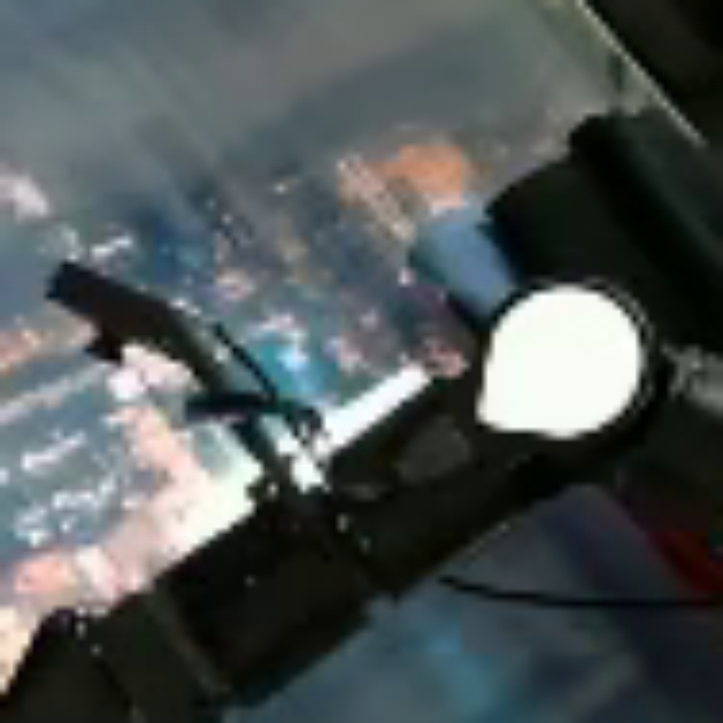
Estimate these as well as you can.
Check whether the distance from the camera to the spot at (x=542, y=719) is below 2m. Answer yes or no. Yes.
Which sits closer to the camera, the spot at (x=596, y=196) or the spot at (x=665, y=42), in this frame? spot at (x=596, y=196)
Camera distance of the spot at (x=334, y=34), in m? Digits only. 1.048
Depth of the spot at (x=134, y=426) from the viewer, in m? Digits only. 0.788
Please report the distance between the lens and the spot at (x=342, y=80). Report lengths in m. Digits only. 1.028
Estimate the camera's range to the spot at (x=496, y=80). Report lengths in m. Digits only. 1.119
